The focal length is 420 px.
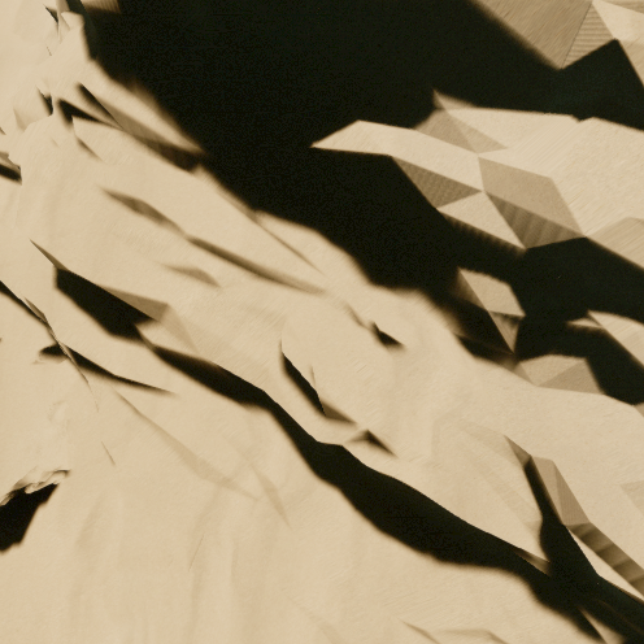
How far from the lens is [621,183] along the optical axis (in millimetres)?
3569

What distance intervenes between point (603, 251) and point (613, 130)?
1110 mm

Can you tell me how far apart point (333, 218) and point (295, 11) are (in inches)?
97.4

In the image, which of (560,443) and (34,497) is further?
(34,497)

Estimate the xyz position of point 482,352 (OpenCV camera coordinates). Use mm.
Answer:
(2211, 402, 5599)

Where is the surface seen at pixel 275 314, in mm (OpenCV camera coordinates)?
(-675, -131, 6347)

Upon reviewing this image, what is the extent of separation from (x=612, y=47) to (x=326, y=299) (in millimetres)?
4274

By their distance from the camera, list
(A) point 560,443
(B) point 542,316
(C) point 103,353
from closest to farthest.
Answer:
1. (B) point 542,316
2. (A) point 560,443
3. (C) point 103,353

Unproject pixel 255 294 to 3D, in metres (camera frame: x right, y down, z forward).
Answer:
(-0.98, -0.44, 6.28)

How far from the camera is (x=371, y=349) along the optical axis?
5.86m

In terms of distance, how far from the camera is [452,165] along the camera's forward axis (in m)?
4.32

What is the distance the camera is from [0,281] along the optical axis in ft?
32.3

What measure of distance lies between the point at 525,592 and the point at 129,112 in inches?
362

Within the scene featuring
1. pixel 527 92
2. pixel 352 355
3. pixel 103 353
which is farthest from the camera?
pixel 103 353

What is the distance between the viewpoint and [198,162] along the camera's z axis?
19.8 feet

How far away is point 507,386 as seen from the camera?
535cm

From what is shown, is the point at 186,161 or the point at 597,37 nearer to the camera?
the point at 597,37

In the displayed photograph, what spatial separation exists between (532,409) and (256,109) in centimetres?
510

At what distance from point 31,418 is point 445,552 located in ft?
26.3

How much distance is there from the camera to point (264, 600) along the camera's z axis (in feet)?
25.5

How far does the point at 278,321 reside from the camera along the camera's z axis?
6395 mm

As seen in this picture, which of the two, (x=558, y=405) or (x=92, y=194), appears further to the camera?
(x=92, y=194)

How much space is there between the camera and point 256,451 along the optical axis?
7.45 meters
